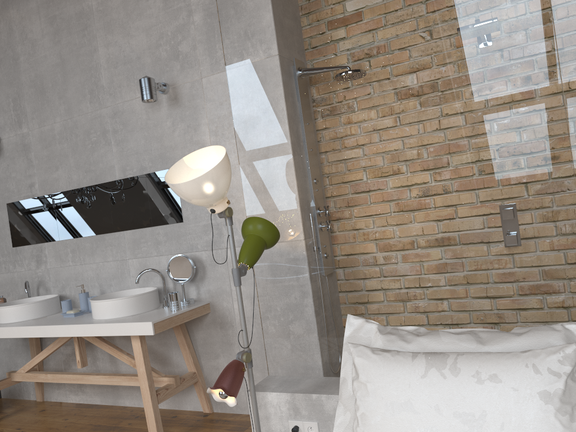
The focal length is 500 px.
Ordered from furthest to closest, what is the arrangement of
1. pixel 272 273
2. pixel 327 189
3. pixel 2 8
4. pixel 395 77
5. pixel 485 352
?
pixel 2 8 → pixel 272 273 → pixel 327 189 → pixel 395 77 → pixel 485 352

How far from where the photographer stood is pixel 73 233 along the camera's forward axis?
3.90 meters

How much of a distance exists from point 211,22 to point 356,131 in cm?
158

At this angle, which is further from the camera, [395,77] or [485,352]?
[395,77]

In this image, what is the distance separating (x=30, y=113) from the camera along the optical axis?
4.04 m

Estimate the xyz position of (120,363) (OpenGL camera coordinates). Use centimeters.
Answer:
(-126, -112, -377)

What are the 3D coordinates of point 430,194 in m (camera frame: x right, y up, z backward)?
(0.58, 0.09, -2.05)

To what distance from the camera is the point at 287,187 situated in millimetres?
2342

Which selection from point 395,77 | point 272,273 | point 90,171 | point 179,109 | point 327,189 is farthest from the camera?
point 90,171

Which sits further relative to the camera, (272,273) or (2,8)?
(2,8)

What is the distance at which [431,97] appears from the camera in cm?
202

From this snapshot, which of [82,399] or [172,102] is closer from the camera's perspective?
[172,102]

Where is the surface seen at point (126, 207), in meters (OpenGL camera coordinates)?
(-1.18, 0.06, -3.63)

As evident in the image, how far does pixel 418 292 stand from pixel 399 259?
0.52ft

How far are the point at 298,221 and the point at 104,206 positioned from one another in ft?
6.56

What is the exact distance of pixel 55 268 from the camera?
4.03 metres

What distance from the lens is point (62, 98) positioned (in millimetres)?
3863

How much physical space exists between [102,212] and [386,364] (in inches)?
109

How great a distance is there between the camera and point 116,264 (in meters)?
3.72

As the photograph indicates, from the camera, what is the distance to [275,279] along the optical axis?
7.87 feet

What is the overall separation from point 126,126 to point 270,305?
1.93 meters

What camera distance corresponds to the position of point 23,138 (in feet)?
13.4

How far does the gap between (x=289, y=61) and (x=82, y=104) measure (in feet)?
7.06
